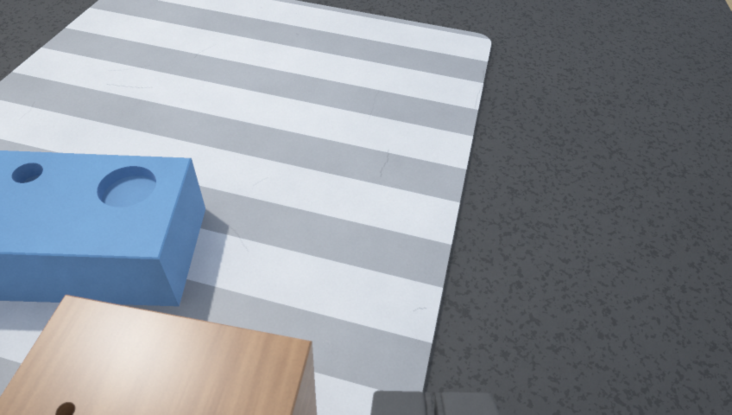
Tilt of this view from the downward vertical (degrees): 41°
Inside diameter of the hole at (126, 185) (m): 0.021 m
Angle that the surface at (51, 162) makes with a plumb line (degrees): 90°
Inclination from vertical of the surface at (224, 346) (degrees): 90°
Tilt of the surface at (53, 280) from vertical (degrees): 0°
